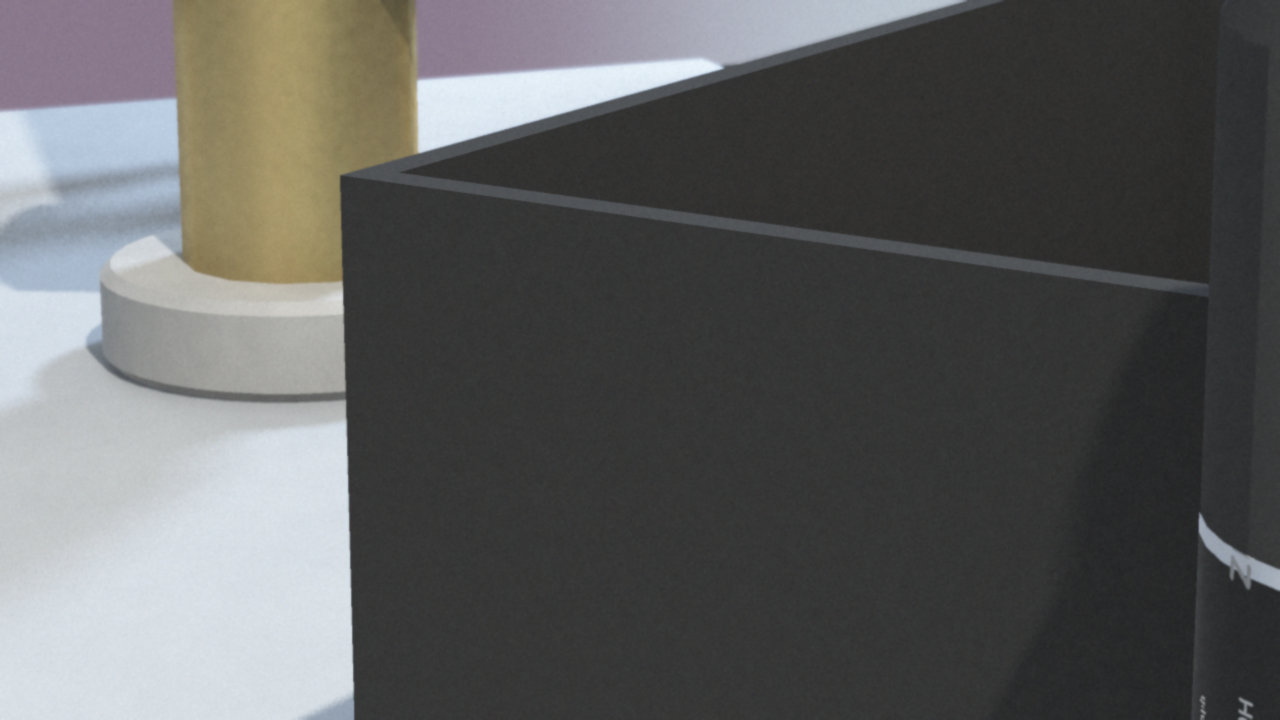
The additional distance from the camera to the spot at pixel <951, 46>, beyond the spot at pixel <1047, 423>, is 0.277 m.
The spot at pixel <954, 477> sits 0.651 m from the camera.
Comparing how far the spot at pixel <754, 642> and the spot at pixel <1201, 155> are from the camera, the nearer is the spot at pixel <754, 642>.
